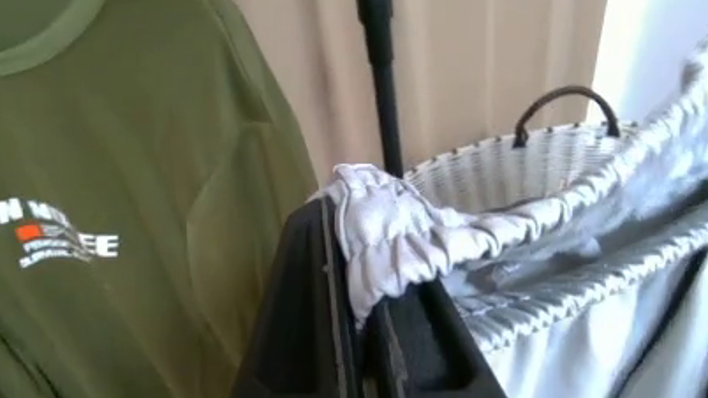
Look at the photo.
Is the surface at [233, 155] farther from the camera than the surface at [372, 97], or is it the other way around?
the surface at [372, 97]

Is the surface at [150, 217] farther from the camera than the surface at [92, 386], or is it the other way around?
the surface at [92, 386]

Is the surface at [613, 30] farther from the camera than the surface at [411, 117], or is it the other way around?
the surface at [613, 30]

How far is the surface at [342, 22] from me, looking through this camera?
74.4cm

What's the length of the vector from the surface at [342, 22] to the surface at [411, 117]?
21.3cm

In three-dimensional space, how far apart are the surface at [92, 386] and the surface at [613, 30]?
121.2cm

